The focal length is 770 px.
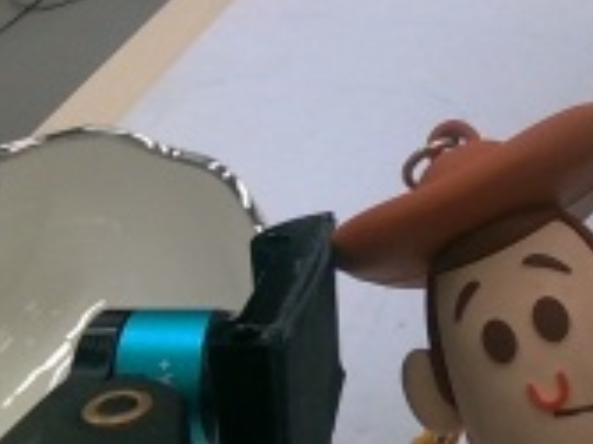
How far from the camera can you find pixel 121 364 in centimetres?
8.5

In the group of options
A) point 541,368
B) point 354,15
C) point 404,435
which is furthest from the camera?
point 354,15

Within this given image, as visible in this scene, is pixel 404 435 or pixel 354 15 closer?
pixel 404 435

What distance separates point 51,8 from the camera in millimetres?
2046

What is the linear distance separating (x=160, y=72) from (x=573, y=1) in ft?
0.896

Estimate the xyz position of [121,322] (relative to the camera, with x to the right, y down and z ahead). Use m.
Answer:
(-0.019, 0.011, 0.088)

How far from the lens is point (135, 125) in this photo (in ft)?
1.532

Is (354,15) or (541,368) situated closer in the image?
(541,368)

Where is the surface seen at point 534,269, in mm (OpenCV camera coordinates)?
(27, 5, 83)

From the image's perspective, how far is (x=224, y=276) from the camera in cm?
29.0

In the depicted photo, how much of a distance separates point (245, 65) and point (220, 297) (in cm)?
23.3

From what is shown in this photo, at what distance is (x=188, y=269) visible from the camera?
30.1 centimetres

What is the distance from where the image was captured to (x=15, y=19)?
203.8cm

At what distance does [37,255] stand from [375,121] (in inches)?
7.82

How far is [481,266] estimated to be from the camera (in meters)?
0.086

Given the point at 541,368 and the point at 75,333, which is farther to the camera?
the point at 75,333

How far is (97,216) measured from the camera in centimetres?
30.1

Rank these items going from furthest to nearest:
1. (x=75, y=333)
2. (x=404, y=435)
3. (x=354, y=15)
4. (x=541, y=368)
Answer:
(x=354, y=15), (x=75, y=333), (x=404, y=435), (x=541, y=368)

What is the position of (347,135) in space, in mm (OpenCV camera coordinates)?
(29, -47, 421)

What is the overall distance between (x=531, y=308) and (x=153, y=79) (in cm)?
47.5

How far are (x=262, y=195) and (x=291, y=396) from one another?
1.058ft

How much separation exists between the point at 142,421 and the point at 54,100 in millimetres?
1746

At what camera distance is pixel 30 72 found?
72.28 inches
